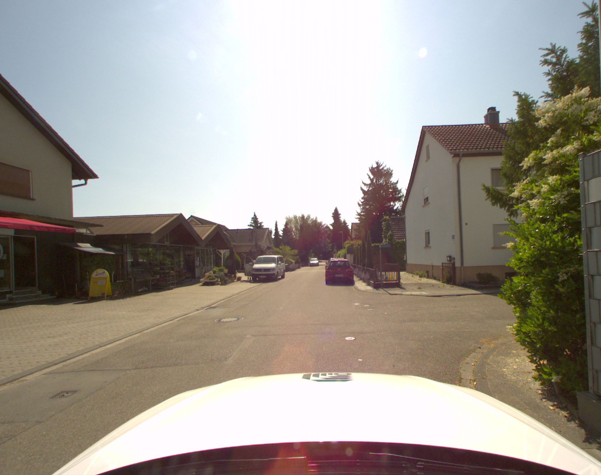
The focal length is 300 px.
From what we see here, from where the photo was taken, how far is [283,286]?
1814 centimetres

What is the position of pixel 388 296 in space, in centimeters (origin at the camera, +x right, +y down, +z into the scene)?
(353, 232, 1162)

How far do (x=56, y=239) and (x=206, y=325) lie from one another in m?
12.1

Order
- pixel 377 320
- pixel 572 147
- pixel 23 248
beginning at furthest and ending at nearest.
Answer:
1. pixel 23 248
2. pixel 377 320
3. pixel 572 147

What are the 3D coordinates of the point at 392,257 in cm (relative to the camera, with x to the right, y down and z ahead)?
(910, 192, 2861)

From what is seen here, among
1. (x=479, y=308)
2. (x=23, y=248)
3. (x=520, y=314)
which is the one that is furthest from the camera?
(x=23, y=248)

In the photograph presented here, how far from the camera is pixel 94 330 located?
796cm

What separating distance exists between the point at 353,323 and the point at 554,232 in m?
4.53

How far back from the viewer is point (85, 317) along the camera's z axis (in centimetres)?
1006

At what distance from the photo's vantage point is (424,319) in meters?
6.98

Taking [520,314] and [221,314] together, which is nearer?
[520,314]

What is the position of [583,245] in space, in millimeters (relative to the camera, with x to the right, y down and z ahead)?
(2511, 72, 2481)

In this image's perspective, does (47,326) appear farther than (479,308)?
Yes

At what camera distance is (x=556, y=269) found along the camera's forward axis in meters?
2.82

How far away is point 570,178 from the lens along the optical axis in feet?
8.73

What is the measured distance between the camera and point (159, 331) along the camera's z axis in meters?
7.52

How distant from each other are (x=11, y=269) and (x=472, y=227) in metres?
20.8

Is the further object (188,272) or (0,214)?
(188,272)

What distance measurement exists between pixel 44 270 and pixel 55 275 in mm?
479

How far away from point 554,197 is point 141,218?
842 inches

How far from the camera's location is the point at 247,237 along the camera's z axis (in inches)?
1871

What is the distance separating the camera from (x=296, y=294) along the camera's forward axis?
1338 centimetres

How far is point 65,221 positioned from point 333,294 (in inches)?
502
